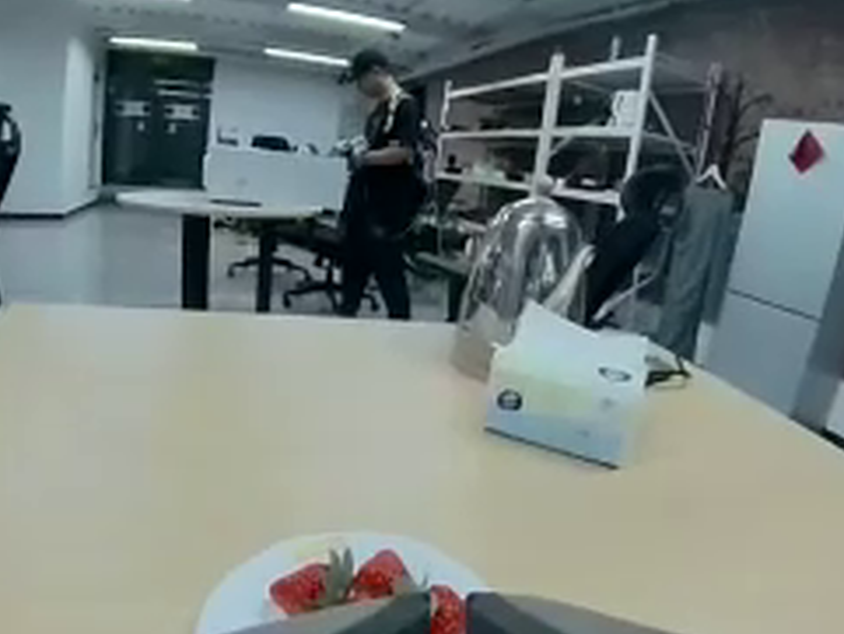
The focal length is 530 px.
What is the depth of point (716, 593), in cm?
29.8
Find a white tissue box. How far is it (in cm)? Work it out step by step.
Position in the image: (565, 390)
Edges: (491, 364), (639, 406)
Apparent size = sqrt((639 - 491)^2 + (406 - 364)^2) = 154 px
True size ≈ 13.1 cm
Depth = focal length * true size / apparent size = 530 * 13.1 / 154 = 45.1 cm
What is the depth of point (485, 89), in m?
4.322
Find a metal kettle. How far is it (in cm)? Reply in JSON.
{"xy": [527, 250], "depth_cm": 57.5}
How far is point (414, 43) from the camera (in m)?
5.204
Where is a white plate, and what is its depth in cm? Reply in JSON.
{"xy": [239, 600], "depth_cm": 23.8}
